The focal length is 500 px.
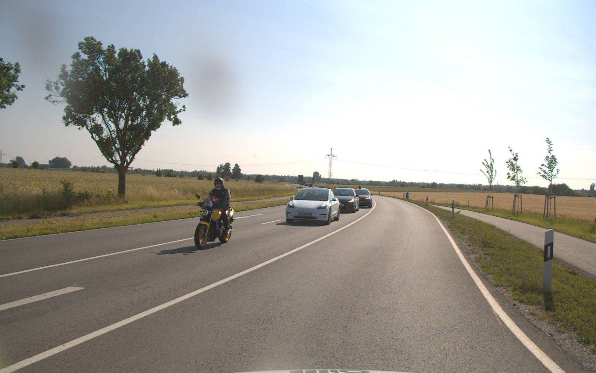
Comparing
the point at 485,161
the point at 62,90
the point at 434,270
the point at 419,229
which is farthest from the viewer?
the point at 485,161

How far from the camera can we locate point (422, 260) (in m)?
10.9

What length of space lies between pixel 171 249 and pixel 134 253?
1.01m

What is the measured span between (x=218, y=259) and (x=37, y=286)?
3.64m

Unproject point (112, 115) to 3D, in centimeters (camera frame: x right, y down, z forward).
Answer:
(-1188, -404, 3129)

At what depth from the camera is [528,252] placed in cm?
1322

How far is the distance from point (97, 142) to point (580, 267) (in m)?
27.9

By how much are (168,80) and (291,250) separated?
23.1 meters

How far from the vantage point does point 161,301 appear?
6423 mm

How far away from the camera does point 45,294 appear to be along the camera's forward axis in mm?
6628

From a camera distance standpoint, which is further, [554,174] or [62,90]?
[554,174]

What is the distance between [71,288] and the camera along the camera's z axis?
7.03 m

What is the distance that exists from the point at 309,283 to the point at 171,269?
266 centimetres

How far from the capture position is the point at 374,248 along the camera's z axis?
13.0 m

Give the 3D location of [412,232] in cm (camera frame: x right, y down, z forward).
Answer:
(392, 167, 1790)

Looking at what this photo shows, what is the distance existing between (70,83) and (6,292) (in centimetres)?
2486

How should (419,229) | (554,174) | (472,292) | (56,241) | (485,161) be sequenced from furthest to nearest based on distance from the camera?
(485,161) → (554,174) → (419,229) → (56,241) → (472,292)

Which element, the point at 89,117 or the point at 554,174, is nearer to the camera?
the point at 89,117

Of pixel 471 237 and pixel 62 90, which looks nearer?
pixel 471 237

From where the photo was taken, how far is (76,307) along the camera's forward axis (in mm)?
6048

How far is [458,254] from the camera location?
12.1 metres

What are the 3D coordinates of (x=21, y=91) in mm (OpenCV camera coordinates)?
(-12471, -3886, 22200)

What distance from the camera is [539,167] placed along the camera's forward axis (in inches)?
1429
